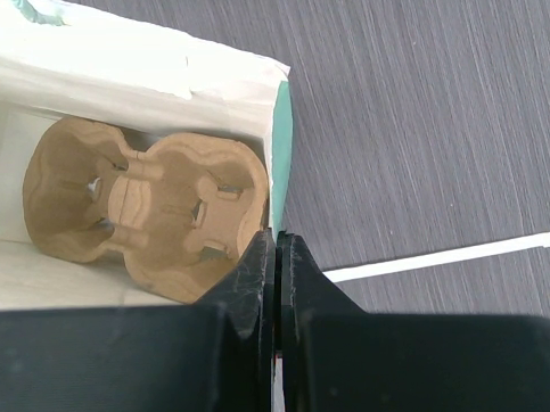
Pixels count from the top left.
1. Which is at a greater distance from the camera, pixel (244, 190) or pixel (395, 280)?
In this photo, of pixel (244, 190) and pixel (395, 280), the more distant one is pixel (395, 280).
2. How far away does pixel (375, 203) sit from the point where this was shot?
Pixel (375, 203) has a depth from the camera of 41.2 cm.
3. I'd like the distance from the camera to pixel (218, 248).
Measured from the camera, pixel (218, 248) is 31.6 cm away.
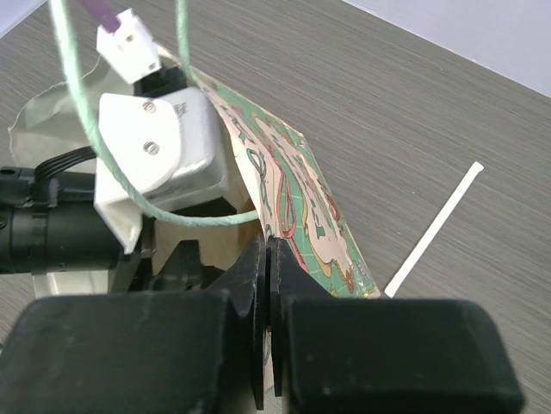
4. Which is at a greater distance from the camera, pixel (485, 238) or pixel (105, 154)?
In this photo, of pixel (485, 238) and pixel (105, 154), the more distant one is pixel (485, 238).
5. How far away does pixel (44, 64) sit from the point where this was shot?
Pixel (44, 64) has a depth from the camera of 52.1 cm.
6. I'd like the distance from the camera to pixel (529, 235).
Measured from the camera, pixel (529, 235) is 44.5 cm away.
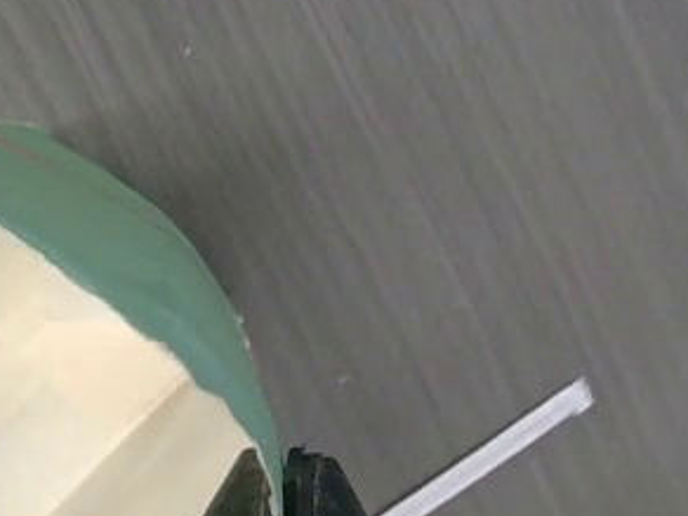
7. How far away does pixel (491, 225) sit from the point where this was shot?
Pixel (491, 225) has a depth from the camera of 42.6 cm.
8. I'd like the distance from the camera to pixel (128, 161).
Measured from the camera, pixel (128, 161) is 38.7 cm away.
